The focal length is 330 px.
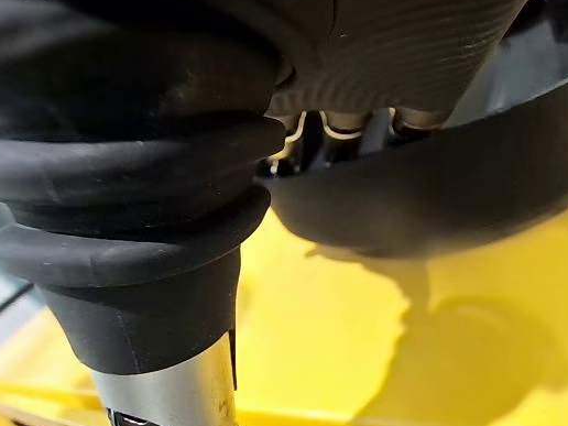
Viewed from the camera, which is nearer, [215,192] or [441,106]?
[215,192]

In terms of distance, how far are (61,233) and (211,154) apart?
1.20 inches

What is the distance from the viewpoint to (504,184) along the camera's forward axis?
13.2 centimetres

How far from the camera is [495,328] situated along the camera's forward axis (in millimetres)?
137

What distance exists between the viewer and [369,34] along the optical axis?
0.229ft

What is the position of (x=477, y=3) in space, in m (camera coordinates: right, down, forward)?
(0.037, -0.039, 0.066)

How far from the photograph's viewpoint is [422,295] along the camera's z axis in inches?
6.37

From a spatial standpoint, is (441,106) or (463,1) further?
(441,106)

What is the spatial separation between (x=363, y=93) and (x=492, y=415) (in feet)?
0.406

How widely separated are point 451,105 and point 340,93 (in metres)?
0.035

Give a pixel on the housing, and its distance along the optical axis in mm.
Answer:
(474, 176), 129 mm

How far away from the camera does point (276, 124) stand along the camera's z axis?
0.226ft

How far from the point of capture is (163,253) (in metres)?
0.059

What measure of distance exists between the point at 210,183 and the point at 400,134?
0.090 metres

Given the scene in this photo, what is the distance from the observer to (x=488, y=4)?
0.067 metres

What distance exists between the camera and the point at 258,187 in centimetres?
7.3

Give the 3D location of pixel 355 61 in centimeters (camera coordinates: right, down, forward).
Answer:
(1.6, -3.3, 7.7)

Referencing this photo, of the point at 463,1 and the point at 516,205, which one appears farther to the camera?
the point at 516,205
